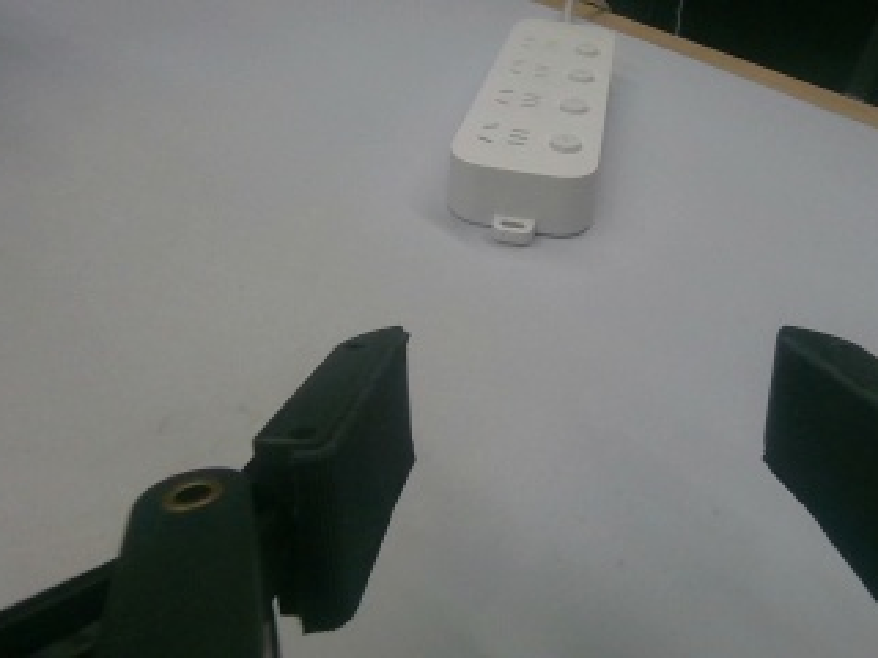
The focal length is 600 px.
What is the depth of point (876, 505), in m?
0.075
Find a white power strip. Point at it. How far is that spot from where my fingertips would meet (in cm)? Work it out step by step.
Where the fingertips would meet: at (570, 363), depth ~ 11.2 cm
White power strip: at (525, 143), depth ~ 27.2 cm
Ahead = object depth - fingertip depth = 27.2 - 11.2 = 16.0 cm
Right of the fingertips ~ -0.8 cm
Down from the fingertips ~ -9.1 cm
Total distance = sqrt(ahead**2 + right**2 + down**2) = sqrt(16.0**2 + (-0.8)**2 + (-9.1)**2) = 18.4 cm
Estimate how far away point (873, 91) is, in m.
1.559
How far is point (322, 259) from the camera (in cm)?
25.0
